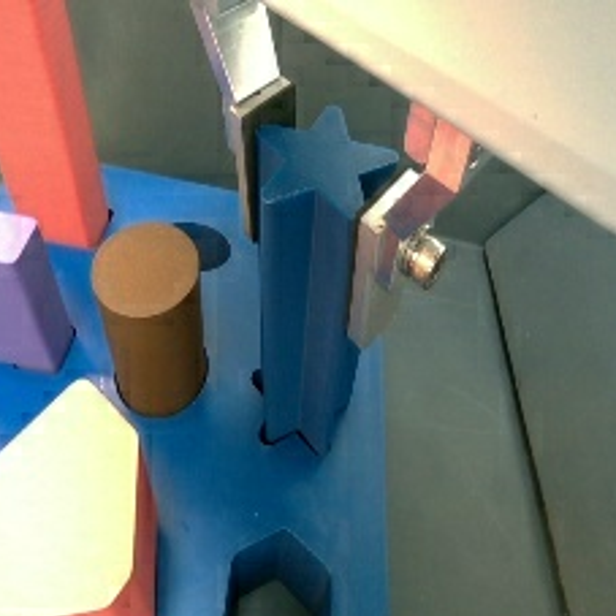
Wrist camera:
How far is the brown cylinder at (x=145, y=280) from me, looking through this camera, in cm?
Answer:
15.9 centimeters
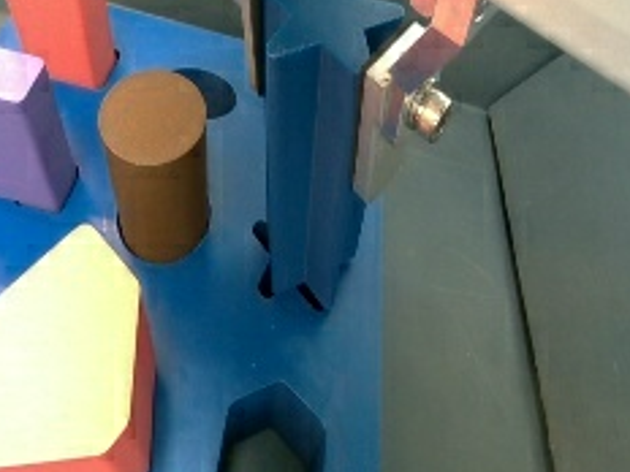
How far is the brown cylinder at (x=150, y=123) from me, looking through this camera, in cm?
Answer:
16.2 centimeters
